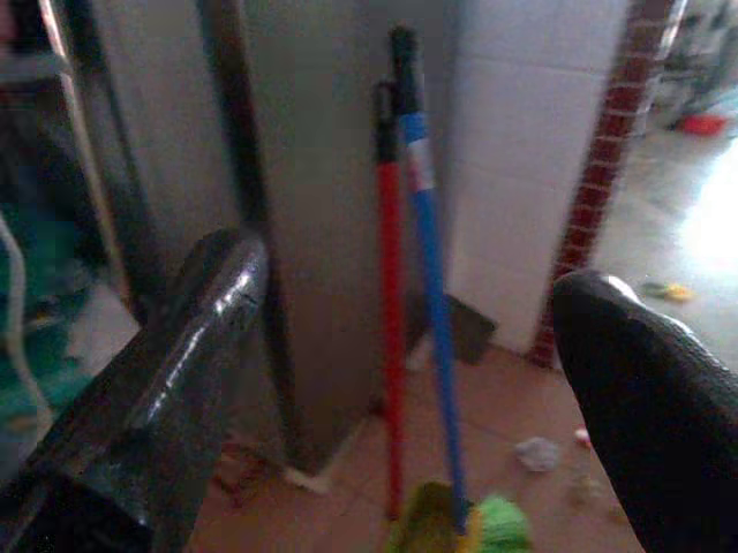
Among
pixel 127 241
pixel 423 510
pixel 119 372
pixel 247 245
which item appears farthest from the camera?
pixel 423 510

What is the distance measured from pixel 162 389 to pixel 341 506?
0.944 metres

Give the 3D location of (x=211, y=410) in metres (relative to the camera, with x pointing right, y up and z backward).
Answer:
(-0.025, -0.021, -0.072)

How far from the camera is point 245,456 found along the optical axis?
86.2cm

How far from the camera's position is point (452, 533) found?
2.713 feet

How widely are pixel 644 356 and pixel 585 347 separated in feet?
0.052

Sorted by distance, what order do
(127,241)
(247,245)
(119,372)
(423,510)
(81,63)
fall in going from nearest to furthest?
(119,372), (247,245), (81,63), (127,241), (423,510)

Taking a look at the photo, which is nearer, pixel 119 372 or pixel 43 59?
pixel 119 372

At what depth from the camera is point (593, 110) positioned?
2.786ft

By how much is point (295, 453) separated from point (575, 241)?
0.692 meters

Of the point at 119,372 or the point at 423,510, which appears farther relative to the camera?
the point at 423,510

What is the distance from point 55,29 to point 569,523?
1.062 m

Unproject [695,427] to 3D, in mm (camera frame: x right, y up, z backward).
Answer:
(42, -20, -61)

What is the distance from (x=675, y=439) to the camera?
0.064 m

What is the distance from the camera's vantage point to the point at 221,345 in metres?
0.074

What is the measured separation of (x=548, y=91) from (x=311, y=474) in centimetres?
83.4

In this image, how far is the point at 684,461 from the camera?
63 mm

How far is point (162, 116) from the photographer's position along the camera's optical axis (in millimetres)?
476

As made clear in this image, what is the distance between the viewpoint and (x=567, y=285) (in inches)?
3.82

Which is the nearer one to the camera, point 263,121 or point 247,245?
point 247,245

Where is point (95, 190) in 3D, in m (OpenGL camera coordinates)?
(-0.337, 0.103, -0.574)

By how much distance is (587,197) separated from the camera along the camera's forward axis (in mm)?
924

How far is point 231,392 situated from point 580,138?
945 mm
